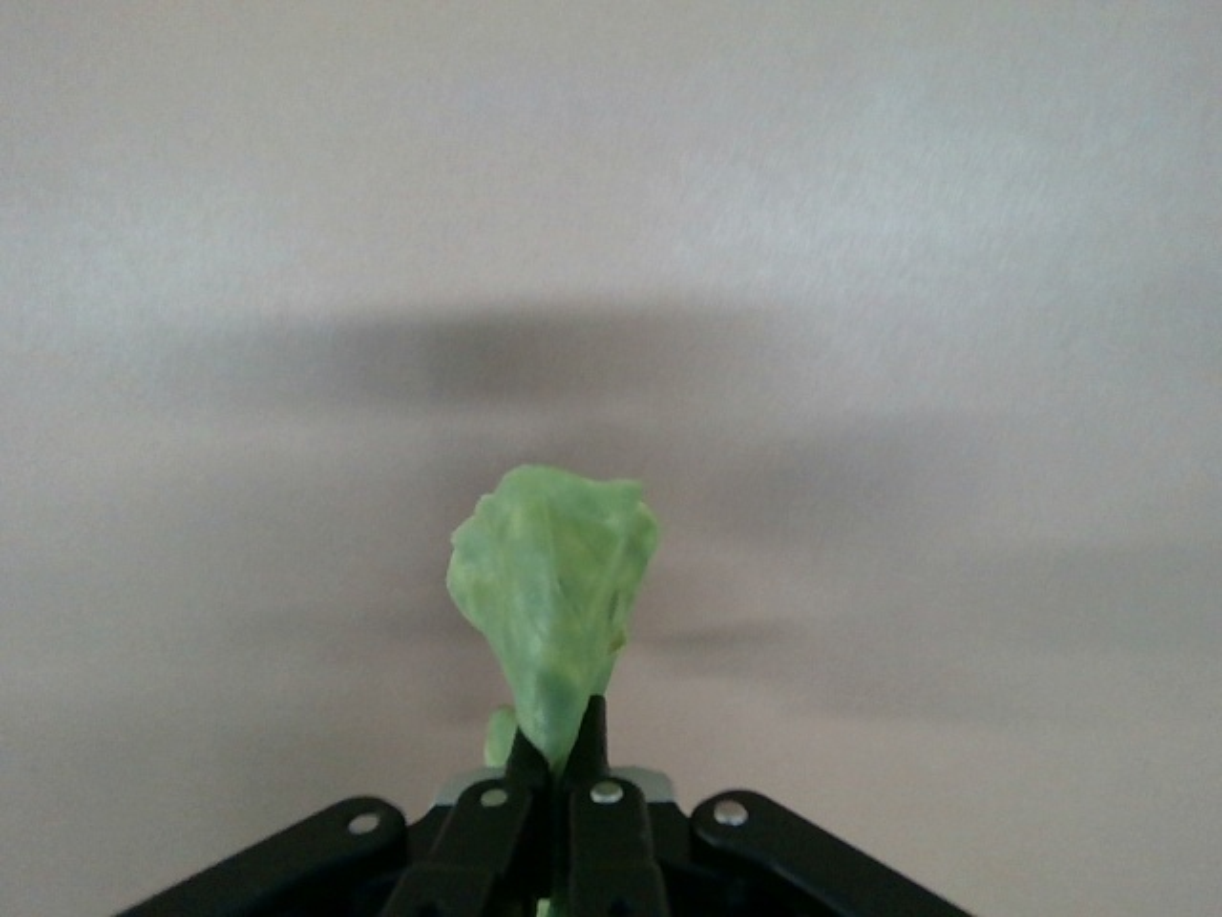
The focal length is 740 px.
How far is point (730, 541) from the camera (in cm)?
24.8
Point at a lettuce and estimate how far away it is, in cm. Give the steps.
Location: (556, 595)
Opposite edges: (520, 731), (566, 470)
Apparent span = sqrt((566 - 520)**2 + (731 - 470)**2) = 265 px
Actual span ~ 5.2 cm
Depth = focal length * actual span / apparent span = 740 * 5.2 / 265 = 14.5 cm
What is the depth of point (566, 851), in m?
0.12
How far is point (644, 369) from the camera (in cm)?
23.9
